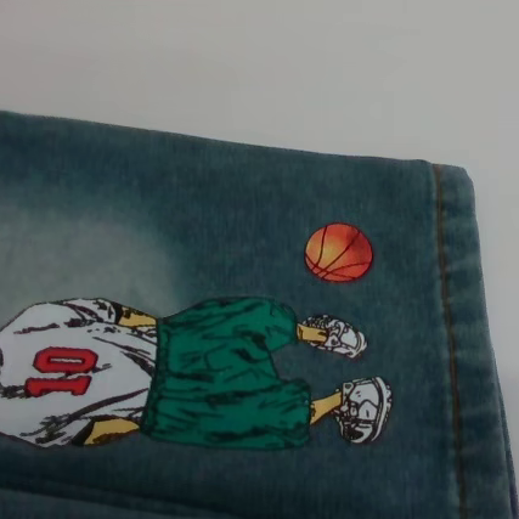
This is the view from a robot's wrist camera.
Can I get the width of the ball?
2.7 centimeters
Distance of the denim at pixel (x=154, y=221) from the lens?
29.5 centimeters
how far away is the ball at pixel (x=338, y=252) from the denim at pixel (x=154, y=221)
7.5 centimeters
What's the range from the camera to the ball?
29.3 centimeters
